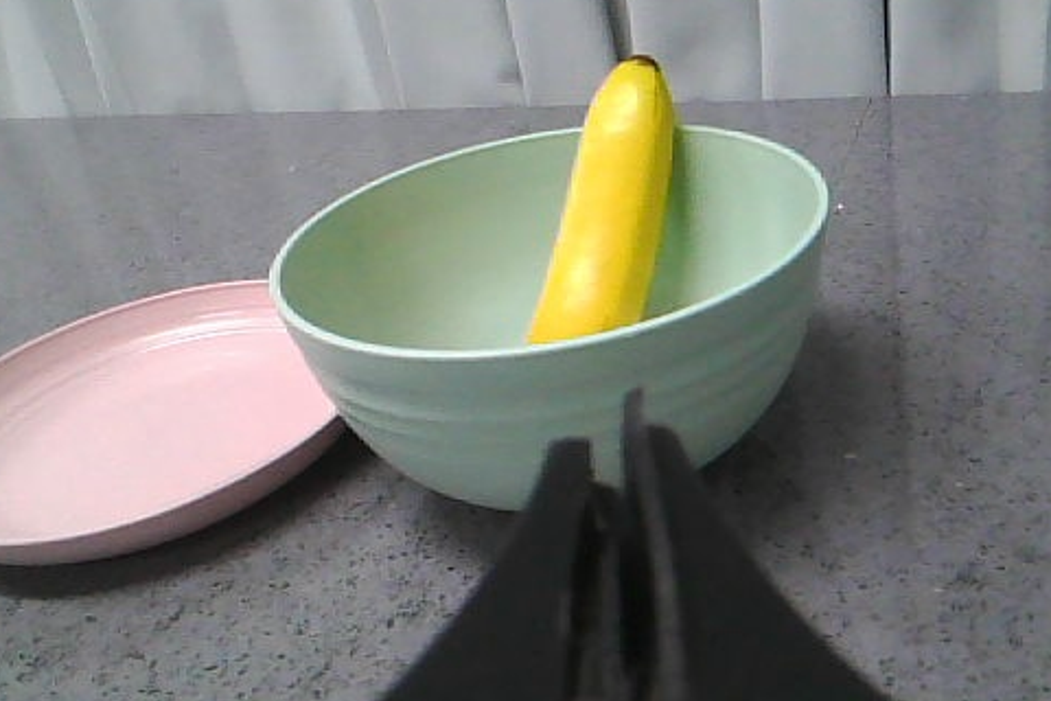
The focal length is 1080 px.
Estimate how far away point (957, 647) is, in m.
0.31
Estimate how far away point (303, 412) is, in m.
0.47
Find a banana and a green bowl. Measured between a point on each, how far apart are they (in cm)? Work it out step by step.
Banana: pixel (614, 209), depth ≈ 43.0 cm
Green bowl: pixel (406, 290), depth ≈ 45.8 cm
Gap in the image plane ≈ 9.4 cm
Depth gap = 45.8 - 43.0 = 2.8 cm
Straight-line distance = √(gap in the image plane² + depth gap²) = √(9.4² + 2.8²) = 9.8 cm
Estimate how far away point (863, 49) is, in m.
0.77
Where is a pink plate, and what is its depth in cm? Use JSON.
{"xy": [136, 423], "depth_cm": 48.2}
